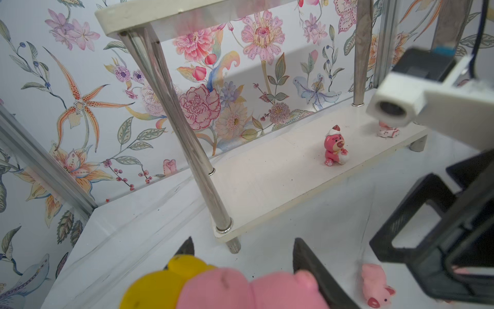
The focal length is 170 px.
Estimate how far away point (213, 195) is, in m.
0.25
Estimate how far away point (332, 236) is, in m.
0.30
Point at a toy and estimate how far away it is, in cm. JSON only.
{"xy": [337, 153], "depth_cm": 32.8}
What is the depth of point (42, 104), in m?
0.45
